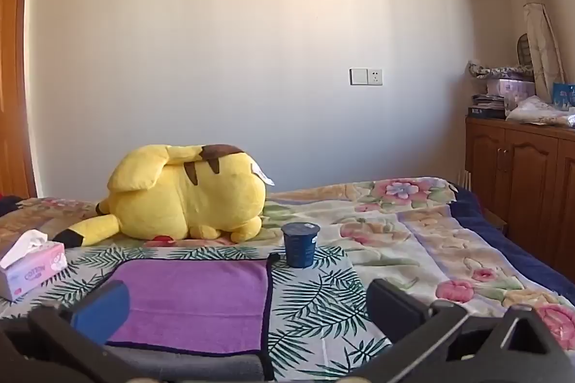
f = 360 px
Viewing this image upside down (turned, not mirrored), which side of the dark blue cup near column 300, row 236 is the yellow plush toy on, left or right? right
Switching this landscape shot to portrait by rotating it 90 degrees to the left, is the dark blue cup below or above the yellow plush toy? above
